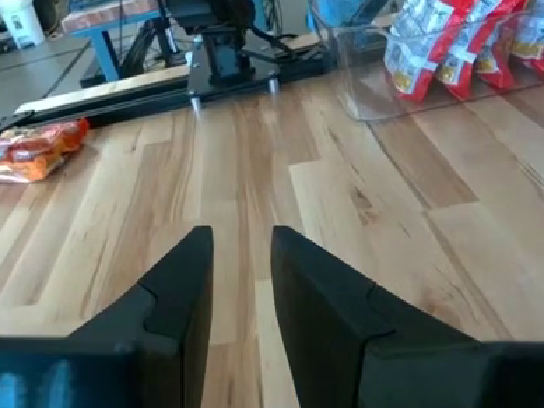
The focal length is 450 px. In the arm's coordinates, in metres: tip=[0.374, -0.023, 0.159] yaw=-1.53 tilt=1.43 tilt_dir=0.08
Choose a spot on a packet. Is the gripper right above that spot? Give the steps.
Packet: pixel (437, 6)
Going straight down, the gripper lands: below the image
Offset right in the image ~ 0.203 m
Offset up in the image ~ 0.368 m
Image right, in the arm's axes = (cos(yaw), sin(yaw)) = (cos(-1.53), sin(-1.53)) = (0.041, -0.999)
Image up, in the arm's axes = (-sin(yaw), cos(yaw)) = (0.999, 0.041)
Move = offset right * image right + offset up * image up = 0.203 * (0.041, -0.999) + 0.368 * (0.999, 0.041) = (0.376, -0.188) m
New position = tip + move = (0.374, -0.023) + (0.376, -0.188) = (0.750, -0.211) m
Length of the move = sqrt(0.376**2 + (-0.188)**2) = 0.420 m
Lined up (within 0.02 m)? 0.420 >= 0.02, so no
